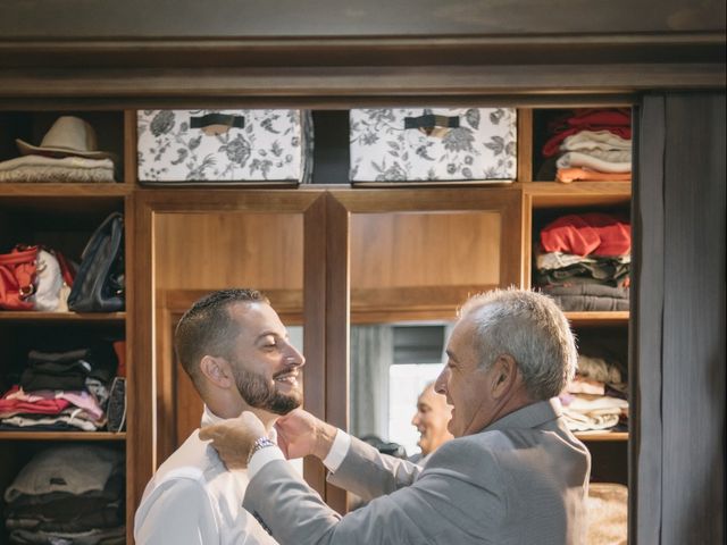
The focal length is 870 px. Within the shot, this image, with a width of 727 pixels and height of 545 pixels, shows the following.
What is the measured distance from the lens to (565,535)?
60.0 inches

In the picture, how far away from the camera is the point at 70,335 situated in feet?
10.7

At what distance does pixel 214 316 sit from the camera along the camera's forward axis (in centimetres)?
206

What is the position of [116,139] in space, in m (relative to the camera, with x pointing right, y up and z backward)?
(-0.95, 0.51, -3.36)

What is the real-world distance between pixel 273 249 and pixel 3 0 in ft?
5.86

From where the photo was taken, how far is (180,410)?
2.84 metres

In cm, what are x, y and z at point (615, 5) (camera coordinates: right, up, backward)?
(31, 33, -107)

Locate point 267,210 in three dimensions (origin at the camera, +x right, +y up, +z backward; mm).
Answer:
(-308, 198, -2795)

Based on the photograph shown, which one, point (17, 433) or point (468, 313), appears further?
point (17, 433)

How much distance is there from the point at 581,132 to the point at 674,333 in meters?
1.80

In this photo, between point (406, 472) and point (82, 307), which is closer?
point (406, 472)

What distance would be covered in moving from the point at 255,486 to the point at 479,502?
15.3 inches

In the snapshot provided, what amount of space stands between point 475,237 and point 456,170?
226 mm

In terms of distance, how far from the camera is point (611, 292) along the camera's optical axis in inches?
115

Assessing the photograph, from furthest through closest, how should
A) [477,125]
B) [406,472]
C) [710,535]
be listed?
[477,125] → [406,472] → [710,535]

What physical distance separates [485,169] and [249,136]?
0.75 metres

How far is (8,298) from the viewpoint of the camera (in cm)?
292

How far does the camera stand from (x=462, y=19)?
1072 millimetres

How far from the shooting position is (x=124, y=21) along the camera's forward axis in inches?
42.5

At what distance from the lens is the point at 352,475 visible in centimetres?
213

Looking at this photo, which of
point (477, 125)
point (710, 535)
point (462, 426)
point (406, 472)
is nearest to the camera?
point (710, 535)

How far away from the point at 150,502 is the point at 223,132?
1.38 meters

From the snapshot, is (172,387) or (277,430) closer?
(277,430)
